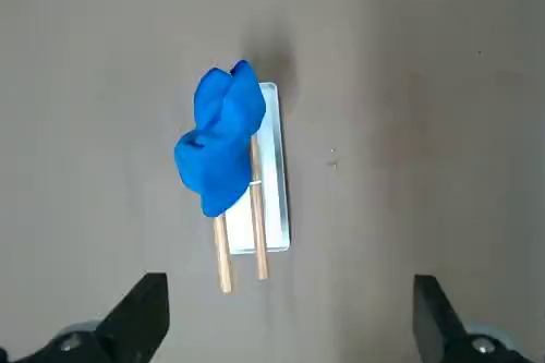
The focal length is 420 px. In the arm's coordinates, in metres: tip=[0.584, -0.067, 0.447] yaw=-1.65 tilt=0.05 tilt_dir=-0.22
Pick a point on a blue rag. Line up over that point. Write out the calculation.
Blue rag: pixel (213, 160)
Spot straight below the gripper: (312, 156)
Gap right in the image ≈ -0.099 m
Gap up in the image ≈ 0.013 m
Image right, in the arm's axes = (cos(yaw), sin(yaw)) = (cos(-1.65), sin(-1.65)) = (-0.079, -0.997)
Image up, in the arm's axes = (-sin(yaw), cos(yaw)) = (0.997, -0.079)
Move = gap right × image right + gap up × image up = -0.099 × (-0.079, -0.997) + 0.013 × (0.997, -0.079) = (0.021, 0.098) m
Goal = tip + move = (0.584, -0.067) + (0.021, 0.098) = (0.605, 0.031) m
Distance to move = √(0.021² + 0.098²) = 0.100 m
Lined up before moving (within 0.02 m)? 0.100 ≥ 0.02, so no
